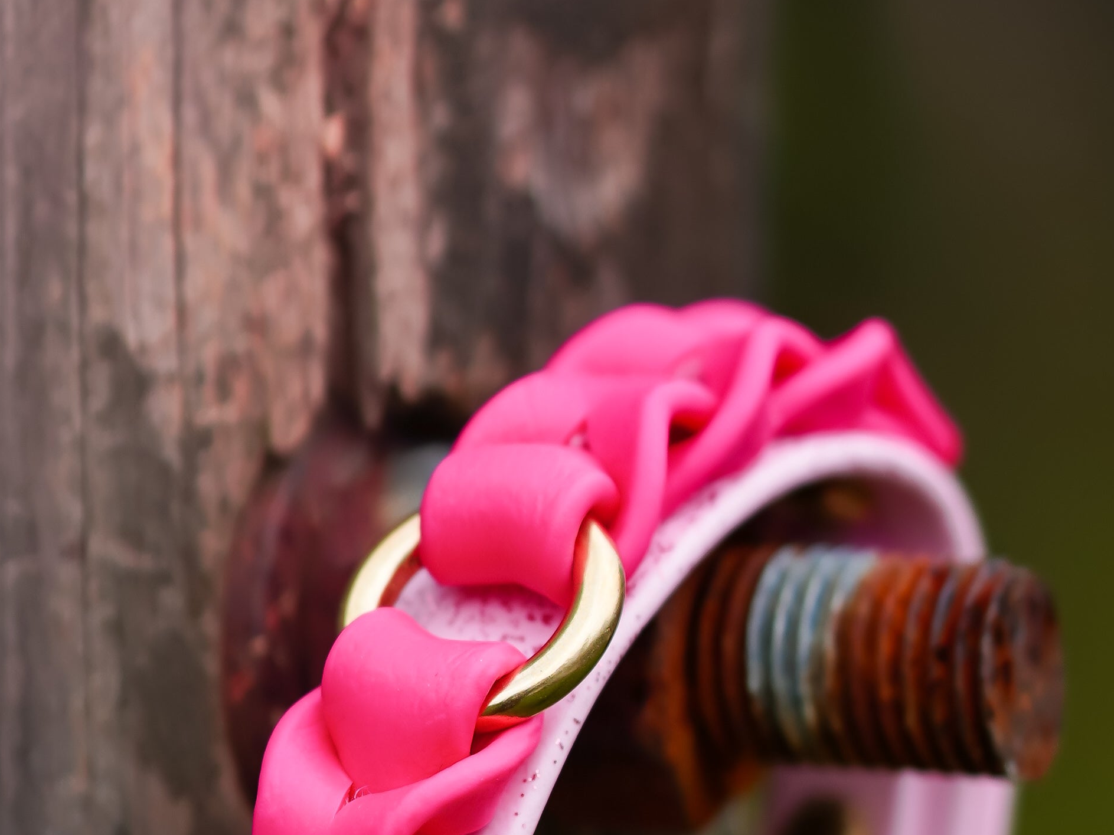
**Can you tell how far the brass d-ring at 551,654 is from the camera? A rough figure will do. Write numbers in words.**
Twenty-three centimetres.

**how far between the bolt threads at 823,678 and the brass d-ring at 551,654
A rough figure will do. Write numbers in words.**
Three centimetres.

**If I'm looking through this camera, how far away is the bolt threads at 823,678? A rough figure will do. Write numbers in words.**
Twenty-six centimetres.

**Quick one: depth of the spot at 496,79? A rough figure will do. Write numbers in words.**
Twenty-eight centimetres.

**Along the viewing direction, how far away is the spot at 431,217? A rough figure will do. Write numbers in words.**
Twenty-eight centimetres.

